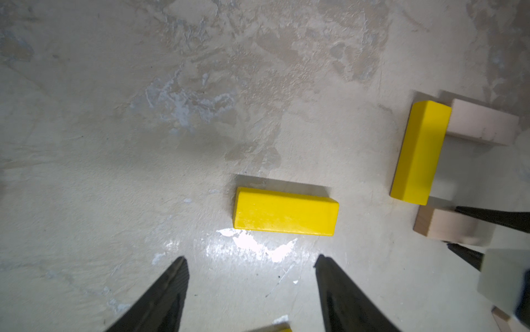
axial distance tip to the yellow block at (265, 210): 2.3 inches
